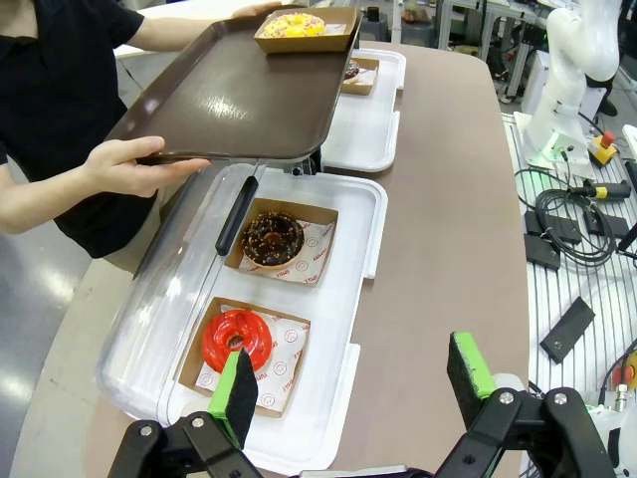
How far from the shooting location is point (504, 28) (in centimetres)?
235.6

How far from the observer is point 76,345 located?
1371mm

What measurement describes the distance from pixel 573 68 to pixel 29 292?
2.496 metres

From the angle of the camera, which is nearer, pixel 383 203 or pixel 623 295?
pixel 383 203

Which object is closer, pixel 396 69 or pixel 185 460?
pixel 185 460

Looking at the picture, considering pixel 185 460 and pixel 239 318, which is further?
pixel 239 318

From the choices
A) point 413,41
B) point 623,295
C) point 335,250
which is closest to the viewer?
point 335,250

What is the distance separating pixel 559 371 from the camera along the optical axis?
54.2 cm

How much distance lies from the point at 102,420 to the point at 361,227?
491 millimetres

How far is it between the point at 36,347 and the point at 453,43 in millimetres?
3411

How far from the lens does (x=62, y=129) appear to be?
1.466 ft

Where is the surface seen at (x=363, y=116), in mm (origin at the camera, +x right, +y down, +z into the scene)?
(96, -267, 716)

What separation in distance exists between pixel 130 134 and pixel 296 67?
0.806 ft

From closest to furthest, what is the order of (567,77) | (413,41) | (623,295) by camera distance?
(623,295)
(567,77)
(413,41)

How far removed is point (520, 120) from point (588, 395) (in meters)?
0.787

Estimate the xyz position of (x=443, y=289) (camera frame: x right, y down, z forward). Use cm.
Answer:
(18.4, 6.6, 50.3)

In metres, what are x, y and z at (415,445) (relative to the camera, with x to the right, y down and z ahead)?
(0.121, 0.249, 0.387)

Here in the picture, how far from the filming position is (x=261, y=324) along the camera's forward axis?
0.456 m

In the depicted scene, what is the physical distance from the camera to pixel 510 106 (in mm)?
2198

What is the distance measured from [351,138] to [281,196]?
19.2cm

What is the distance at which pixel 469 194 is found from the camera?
1.957ft

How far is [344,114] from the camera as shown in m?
0.722

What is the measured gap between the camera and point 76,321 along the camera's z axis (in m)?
1.439
